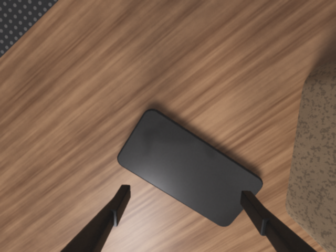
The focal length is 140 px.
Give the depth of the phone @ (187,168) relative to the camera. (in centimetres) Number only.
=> 14.5
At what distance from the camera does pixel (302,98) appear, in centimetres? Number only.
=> 13.6
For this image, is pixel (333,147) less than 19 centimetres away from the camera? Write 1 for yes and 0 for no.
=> 1
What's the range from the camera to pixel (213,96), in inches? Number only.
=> 5.5
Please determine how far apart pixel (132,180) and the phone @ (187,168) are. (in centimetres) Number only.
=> 6.5
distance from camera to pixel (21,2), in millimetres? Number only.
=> 878
